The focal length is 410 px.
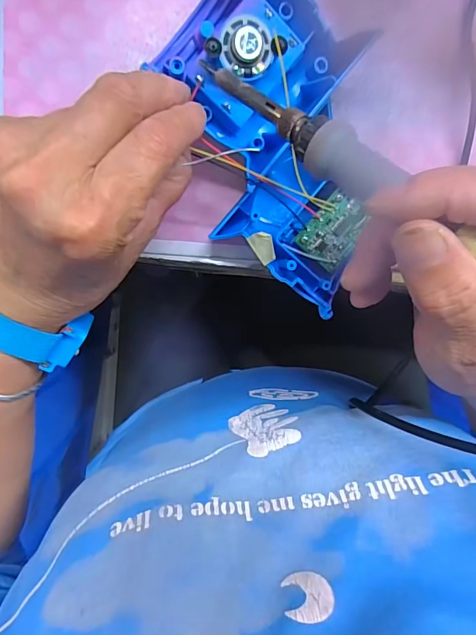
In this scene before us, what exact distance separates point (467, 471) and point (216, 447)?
13.1cm

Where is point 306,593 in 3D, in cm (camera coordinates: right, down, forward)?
(2.8, 11.4, 16.8)

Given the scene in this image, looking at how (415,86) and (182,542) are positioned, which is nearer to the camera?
(182,542)

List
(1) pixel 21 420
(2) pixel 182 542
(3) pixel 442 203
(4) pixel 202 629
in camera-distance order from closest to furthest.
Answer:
(3) pixel 442 203
(4) pixel 202 629
(2) pixel 182 542
(1) pixel 21 420

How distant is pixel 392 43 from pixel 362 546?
269 millimetres

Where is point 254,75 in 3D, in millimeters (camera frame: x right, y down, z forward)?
(8, -119, 201)

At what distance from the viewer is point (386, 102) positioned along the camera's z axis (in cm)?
24.2

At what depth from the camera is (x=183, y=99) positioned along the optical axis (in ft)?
0.623

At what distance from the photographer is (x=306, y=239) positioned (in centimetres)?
23.4

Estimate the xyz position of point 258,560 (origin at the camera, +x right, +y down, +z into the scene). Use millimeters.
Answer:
(9, 109, 184)

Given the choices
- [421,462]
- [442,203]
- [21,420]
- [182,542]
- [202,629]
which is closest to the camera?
[442,203]

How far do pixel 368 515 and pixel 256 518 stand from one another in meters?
0.054

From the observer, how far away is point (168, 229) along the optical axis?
9.81 inches

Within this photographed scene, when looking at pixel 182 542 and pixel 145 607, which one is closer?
pixel 145 607

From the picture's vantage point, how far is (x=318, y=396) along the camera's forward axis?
0.987ft

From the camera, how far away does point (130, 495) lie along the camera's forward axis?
0.691ft

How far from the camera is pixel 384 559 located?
0.591 feet

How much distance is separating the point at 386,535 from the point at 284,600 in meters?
0.056

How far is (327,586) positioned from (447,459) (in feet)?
0.299

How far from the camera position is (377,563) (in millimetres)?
178

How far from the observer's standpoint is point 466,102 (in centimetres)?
23.5

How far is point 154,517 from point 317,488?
8.3 centimetres

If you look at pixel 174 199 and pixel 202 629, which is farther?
pixel 174 199
